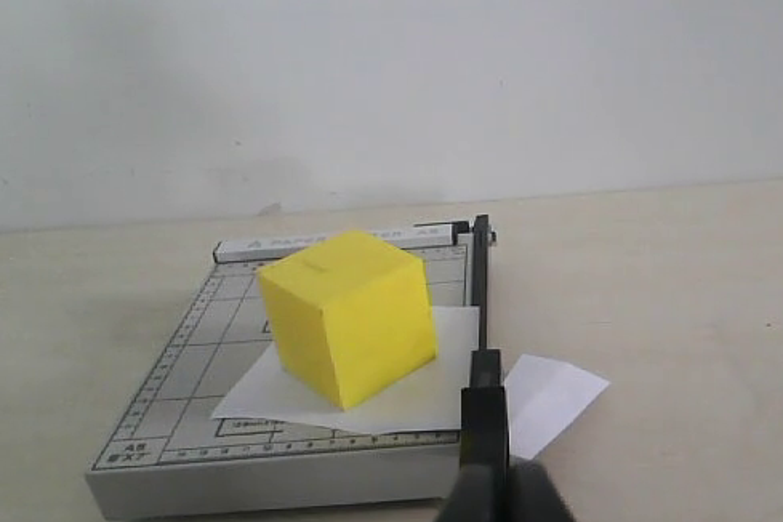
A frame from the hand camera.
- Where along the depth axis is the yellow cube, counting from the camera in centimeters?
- 37.9 centimetres
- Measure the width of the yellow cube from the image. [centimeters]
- 8.5 centimetres
